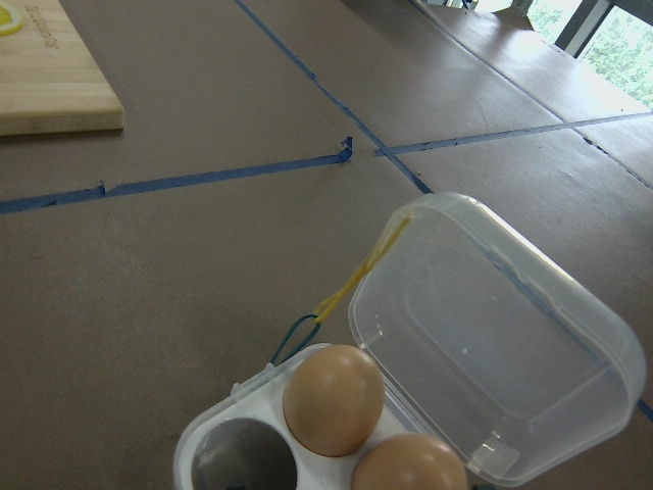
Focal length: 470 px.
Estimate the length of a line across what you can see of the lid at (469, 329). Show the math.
Real size: about 11.2 cm
Edges: (385, 257), (600, 440)
Size in pixels = sqrt((600 - 385)^2 + (440 - 257)^2) = 282 px
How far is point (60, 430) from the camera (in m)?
0.202
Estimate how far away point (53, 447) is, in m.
0.197
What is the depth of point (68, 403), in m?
0.211
